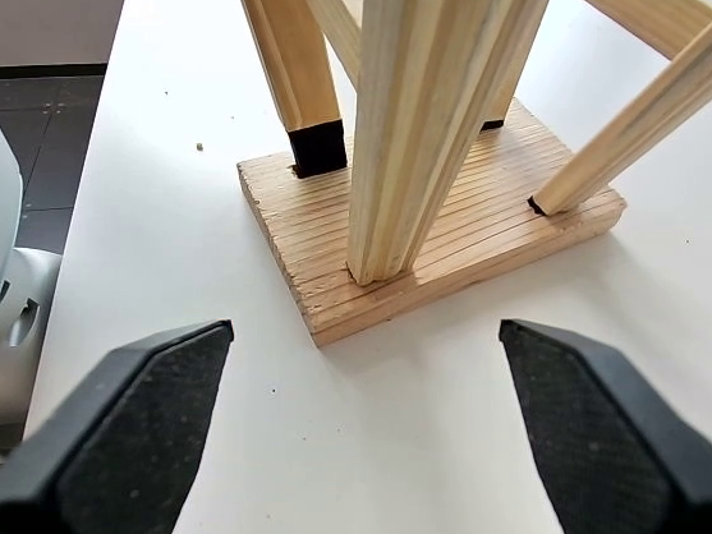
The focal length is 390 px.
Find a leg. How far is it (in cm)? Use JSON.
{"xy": [289, 37], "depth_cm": 18.5}
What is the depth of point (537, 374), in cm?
8.4
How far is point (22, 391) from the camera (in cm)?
19.2
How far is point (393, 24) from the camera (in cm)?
8.7
